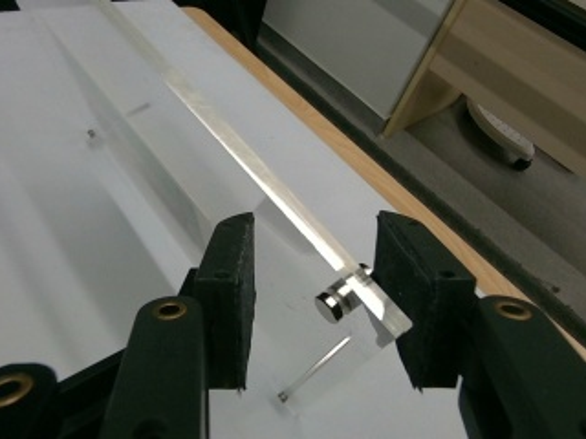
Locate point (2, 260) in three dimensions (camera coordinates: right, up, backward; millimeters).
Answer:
(-221, -31, -295)

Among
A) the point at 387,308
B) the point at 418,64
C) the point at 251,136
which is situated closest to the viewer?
the point at 387,308

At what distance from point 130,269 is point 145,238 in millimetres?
33

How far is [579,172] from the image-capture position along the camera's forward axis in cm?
117.7

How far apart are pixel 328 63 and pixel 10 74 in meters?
1.353

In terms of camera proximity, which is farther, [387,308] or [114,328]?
[114,328]

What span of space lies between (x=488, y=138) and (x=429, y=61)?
634 millimetres

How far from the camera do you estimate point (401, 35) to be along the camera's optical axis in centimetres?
135.8

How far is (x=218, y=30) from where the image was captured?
23.97 inches

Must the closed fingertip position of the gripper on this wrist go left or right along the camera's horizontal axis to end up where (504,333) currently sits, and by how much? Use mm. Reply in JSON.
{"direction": "right", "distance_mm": 27}

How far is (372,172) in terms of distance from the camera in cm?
49.7

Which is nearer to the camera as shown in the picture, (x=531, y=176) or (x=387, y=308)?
(x=387, y=308)

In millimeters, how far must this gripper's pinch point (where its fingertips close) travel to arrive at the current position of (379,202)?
351

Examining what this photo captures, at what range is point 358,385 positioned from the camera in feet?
1.025

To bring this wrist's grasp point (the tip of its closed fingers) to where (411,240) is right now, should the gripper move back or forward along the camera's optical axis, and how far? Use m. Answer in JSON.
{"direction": "back", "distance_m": 0.025}

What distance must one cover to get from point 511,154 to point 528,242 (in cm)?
49.1

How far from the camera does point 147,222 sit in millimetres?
352

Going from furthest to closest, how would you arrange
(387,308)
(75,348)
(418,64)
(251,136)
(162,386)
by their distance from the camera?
(418,64) > (251,136) > (75,348) > (387,308) > (162,386)

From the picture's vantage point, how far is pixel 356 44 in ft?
4.887

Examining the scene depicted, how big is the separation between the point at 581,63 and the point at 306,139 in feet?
3.259

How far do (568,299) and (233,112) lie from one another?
1.323 metres

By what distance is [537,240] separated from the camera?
1.442 meters

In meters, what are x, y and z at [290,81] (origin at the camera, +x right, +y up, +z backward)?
(-0.012, 0.577, -1.657)

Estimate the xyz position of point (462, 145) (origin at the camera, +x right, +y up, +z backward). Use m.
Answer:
(0.718, 0.315, -1.706)

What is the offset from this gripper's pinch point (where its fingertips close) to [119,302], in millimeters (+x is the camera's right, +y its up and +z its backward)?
(-138, -57, -187)

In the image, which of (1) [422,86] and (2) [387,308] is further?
(1) [422,86]

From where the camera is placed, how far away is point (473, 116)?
67.61 inches
